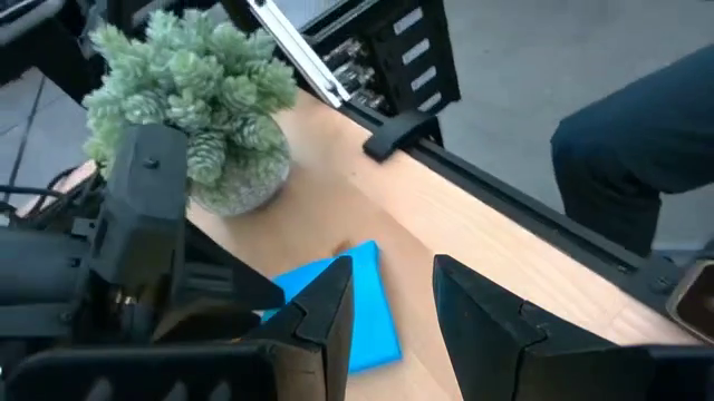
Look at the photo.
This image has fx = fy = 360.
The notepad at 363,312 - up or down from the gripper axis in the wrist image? The answer is down.
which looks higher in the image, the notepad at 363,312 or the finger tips The finger tips are higher in the image.
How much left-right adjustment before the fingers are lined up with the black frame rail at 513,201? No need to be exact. It comes to 3 in right.
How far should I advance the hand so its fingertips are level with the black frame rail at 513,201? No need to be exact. That'd be 4 in.
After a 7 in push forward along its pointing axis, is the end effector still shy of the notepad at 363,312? no
